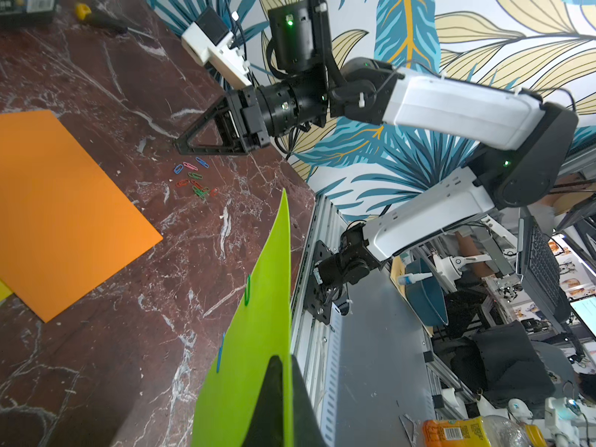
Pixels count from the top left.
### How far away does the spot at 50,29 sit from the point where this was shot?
35.7 cm

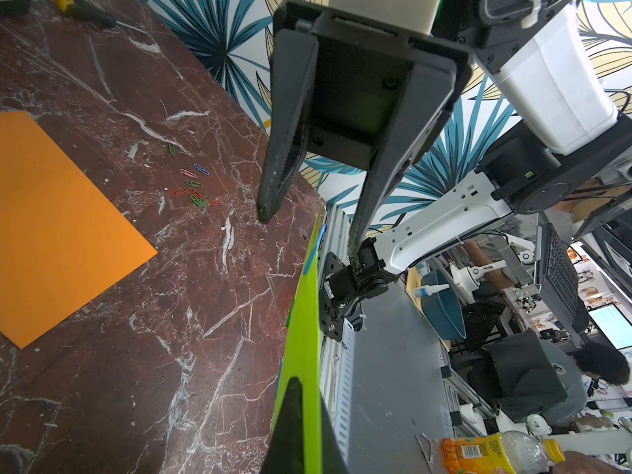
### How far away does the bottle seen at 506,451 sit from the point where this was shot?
52.1 cm

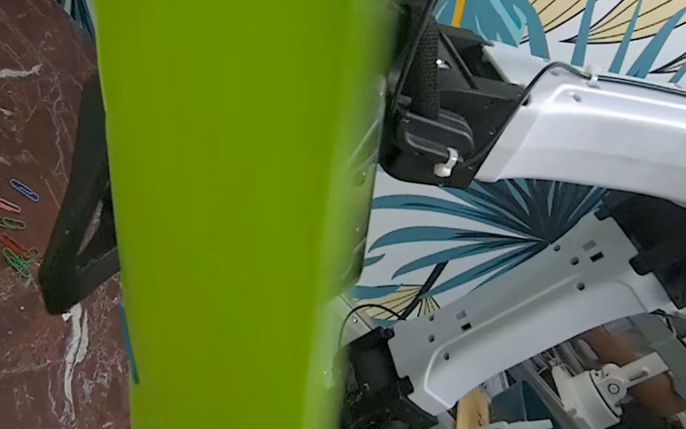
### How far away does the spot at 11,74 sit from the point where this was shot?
53.1 cm

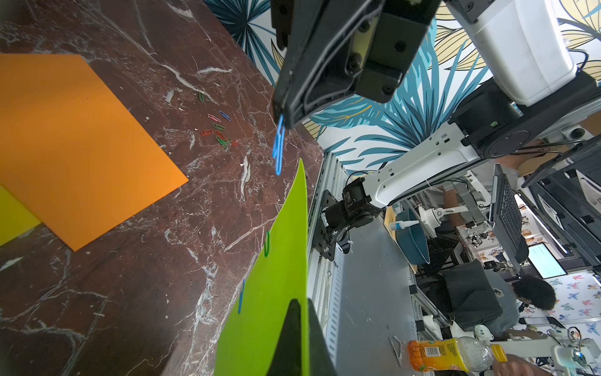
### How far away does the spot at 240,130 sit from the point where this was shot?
47.3 cm

